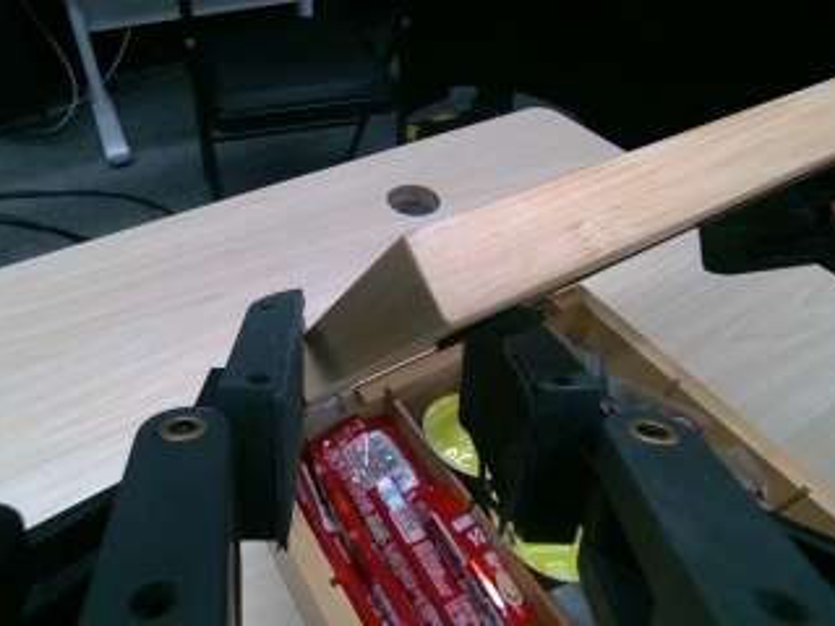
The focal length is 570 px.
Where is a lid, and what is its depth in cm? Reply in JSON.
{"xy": [484, 262], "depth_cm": 7.4}
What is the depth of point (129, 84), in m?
2.04
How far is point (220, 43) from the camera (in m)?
1.27
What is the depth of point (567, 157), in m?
0.59
